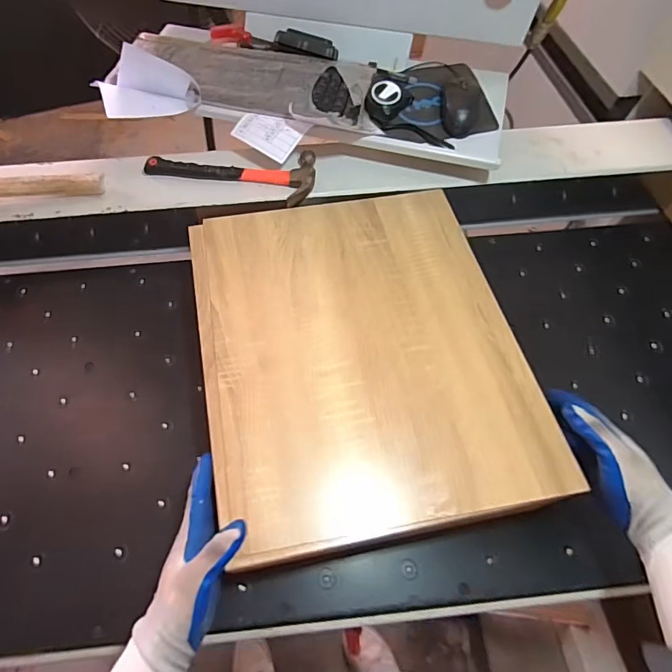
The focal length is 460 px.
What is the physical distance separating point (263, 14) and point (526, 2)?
16.87 inches

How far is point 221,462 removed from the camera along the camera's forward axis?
0.529 metres

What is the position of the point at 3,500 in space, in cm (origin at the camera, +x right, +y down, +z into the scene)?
(-42.7, 20.8, 58.0)

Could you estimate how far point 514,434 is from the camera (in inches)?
22.86

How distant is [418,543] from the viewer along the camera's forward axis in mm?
615

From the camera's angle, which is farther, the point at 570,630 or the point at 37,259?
the point at 570,630

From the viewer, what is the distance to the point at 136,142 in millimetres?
2170

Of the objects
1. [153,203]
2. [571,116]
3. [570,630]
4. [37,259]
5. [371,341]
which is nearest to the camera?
[371,341]

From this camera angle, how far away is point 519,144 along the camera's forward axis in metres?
0.751

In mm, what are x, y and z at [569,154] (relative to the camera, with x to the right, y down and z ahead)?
(377, -302, 779)

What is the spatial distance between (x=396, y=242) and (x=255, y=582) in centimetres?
47.5

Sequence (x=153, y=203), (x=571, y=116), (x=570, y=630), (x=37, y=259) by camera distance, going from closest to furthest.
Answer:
(x=153, y=203) < (x=37, y=259) < (x=571, y=116) < (x=570, y=630)

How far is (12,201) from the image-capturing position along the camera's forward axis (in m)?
0.631

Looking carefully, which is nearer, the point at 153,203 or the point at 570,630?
the point at 153,203

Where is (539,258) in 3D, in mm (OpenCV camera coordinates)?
(341, -140, 832)

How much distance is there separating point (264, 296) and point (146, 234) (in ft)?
1.085

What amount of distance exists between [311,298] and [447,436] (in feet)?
0.771

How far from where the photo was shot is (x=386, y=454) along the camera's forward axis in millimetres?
553

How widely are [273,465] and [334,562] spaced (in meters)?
0.158

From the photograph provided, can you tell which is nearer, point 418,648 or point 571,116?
point 571,116

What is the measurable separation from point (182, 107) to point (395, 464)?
61.0 cm

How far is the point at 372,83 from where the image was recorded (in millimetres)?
709

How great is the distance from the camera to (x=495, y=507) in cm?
54.5
